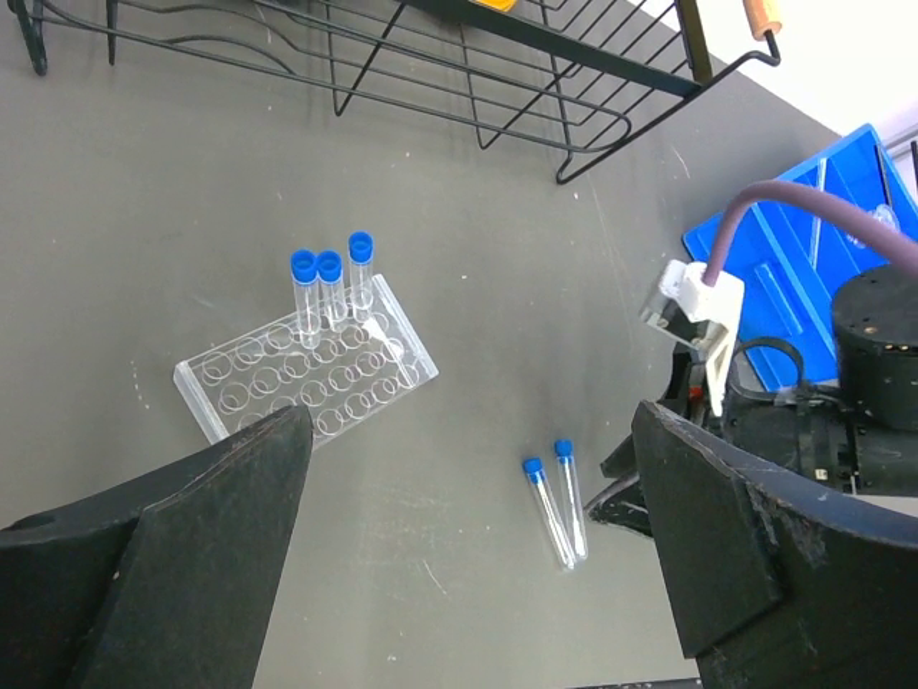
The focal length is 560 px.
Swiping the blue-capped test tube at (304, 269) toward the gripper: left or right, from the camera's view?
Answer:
right
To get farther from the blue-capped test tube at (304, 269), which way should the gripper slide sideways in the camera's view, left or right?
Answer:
right
